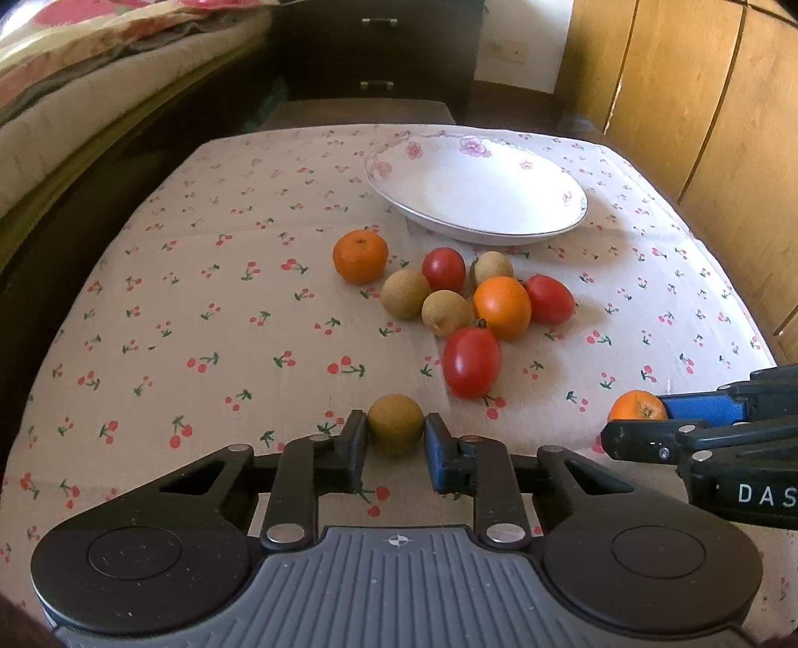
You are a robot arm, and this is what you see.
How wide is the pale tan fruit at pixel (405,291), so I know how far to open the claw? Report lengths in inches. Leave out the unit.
0.9

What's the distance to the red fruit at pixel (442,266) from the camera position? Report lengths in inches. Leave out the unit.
8.6

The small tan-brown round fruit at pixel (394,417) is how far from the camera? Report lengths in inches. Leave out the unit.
5.7

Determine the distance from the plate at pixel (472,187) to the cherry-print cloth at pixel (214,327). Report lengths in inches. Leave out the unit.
9.7

